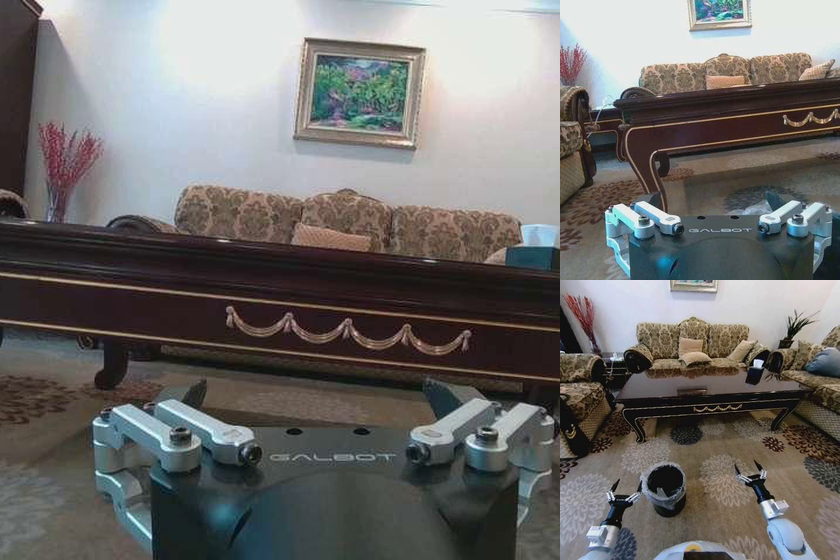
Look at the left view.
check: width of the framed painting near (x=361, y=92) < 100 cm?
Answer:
yes
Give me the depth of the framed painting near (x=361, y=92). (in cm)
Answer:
297
